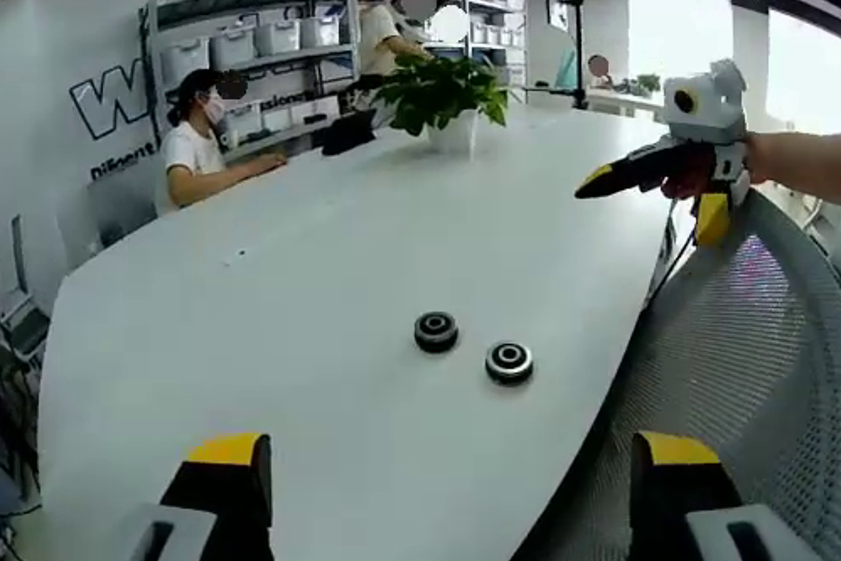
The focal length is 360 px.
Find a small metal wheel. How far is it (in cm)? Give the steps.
Position in the image: (435, 329)
Endpoints: (415, 332), (457, 332)
Size in pixels = 457 - 415 = 42 px
Real size: about 4.1 cm
Distance from the camera = focal length * real size / size in pixels = 360 * 4.1 / 42 = 35.1 cm
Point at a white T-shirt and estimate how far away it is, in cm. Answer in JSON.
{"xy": [186, 145], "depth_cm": 92.1}
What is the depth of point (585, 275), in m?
0.441
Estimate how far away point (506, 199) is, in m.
0.656
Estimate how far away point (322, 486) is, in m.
0.226
